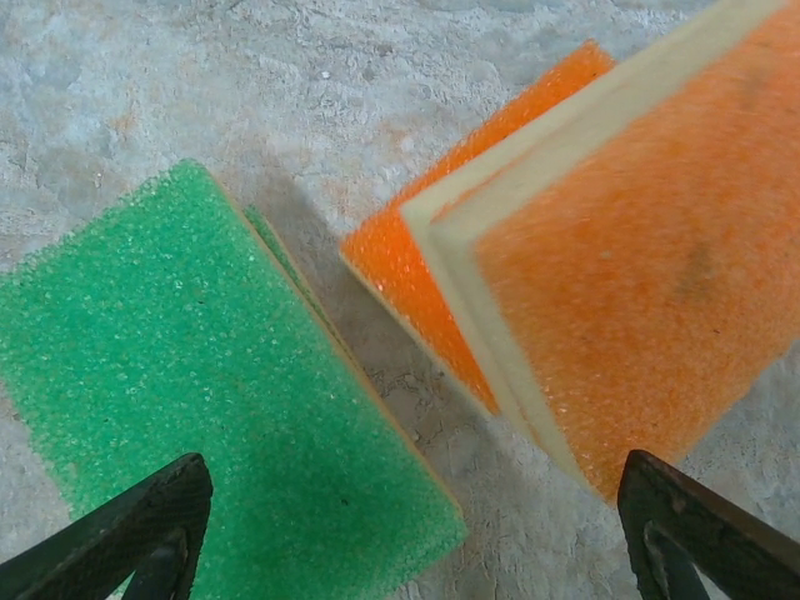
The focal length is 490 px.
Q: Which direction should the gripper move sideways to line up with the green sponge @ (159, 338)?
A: left
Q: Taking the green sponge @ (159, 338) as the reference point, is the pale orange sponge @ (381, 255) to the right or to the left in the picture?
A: right
